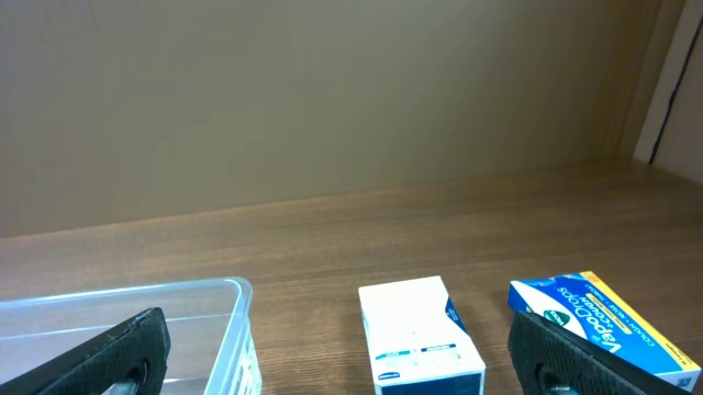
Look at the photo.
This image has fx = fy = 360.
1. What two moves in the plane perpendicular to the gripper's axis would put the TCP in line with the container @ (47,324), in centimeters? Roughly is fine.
You'd move 24 centimeters to the left and 14 centimeters down.
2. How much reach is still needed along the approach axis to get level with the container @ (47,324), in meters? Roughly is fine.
Around 0.14 meters to go.
